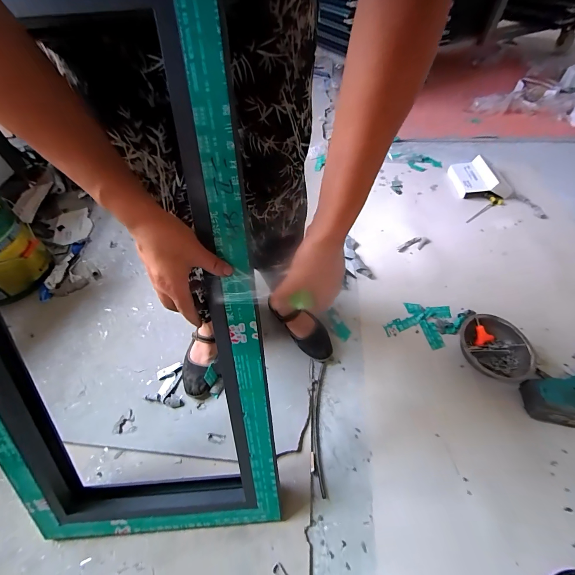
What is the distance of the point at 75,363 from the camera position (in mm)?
848

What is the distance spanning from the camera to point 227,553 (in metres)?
0.57

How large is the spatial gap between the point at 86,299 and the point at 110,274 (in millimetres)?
117

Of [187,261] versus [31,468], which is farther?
[31,468]

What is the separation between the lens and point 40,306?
0.99m

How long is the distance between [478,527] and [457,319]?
0.48 metres

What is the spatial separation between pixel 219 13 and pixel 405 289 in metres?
0.84

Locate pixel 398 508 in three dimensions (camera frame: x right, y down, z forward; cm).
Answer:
(23.0, 45.9, 60.8)

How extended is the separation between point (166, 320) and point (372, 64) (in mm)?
863

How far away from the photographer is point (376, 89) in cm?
24.2

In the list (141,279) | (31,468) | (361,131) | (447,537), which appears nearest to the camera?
(361,131)

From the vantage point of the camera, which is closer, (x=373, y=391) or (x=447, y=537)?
(x=447, y=537)

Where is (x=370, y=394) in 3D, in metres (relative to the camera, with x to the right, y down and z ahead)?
(0.213, 0.275, 0.754)

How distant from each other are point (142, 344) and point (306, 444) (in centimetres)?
55.5

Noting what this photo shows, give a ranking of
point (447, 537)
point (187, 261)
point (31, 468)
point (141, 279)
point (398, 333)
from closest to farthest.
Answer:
point (187, 261)
point (31, 468)
point (447, 537)
point (398, 333)
point (141, 279)

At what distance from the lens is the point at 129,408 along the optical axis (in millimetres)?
752

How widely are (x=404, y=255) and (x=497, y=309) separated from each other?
1.056ft

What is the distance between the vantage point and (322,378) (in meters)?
0.78

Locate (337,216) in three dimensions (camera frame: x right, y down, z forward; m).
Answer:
(0.050, -0.072, 0.298)

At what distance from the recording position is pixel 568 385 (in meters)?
0.62

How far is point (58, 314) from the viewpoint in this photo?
98.0 centimetres

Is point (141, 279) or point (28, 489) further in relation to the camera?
point (141, 279)

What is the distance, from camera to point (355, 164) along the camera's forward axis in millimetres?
272
